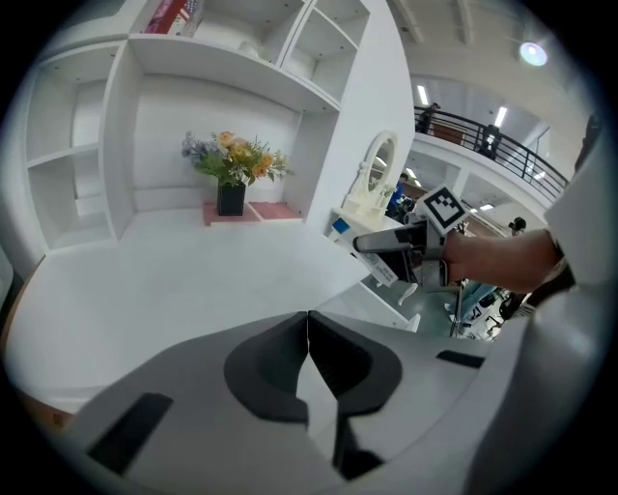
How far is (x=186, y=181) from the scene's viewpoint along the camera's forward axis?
1.487 ft

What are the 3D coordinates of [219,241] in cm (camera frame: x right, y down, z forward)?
(-25.2, -0.8, 38.2)

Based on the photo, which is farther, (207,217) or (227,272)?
(207,217)

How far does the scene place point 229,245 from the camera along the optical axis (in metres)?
0.38

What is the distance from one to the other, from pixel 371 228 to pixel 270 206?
70.8 centimetres

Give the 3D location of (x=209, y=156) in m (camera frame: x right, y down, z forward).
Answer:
(-0.337, -0.301, 0.399)

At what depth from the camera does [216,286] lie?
10.15 inches

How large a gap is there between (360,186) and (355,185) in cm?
4.9

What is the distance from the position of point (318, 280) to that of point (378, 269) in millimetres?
181

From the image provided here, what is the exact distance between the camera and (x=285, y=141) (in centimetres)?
63.3

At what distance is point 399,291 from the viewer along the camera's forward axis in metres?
1.77

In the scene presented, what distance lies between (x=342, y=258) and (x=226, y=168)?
1.528 feet

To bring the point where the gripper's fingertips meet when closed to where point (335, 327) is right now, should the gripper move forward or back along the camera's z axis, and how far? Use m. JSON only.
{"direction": "back", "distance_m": 0.030}

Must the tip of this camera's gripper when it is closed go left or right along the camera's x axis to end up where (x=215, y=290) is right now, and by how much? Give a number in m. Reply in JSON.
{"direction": "left", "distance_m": 0.187}

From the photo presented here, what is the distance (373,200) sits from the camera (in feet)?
4.92

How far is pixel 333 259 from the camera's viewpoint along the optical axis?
48.0cm

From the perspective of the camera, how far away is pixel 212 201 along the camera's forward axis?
21.95 inches

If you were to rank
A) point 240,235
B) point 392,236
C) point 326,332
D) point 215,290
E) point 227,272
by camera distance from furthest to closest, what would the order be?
point 240,235 → point 227,272 → point 215,290 → point 392,236 → point 326,332

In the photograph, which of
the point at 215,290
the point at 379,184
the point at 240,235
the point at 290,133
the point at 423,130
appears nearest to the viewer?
the point at 215,290

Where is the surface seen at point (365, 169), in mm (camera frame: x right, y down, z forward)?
(498, -638, 1124)

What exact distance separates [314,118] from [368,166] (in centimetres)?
76.2

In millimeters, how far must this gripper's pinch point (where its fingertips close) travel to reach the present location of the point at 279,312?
175

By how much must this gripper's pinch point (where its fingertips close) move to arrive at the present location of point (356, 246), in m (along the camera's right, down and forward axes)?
(0.066, -0.050, 0.103)

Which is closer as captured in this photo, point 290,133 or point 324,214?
point 290,133

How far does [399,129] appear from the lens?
48.09 inches

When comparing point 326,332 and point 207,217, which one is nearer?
point 326,332

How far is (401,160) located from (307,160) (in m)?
1.79
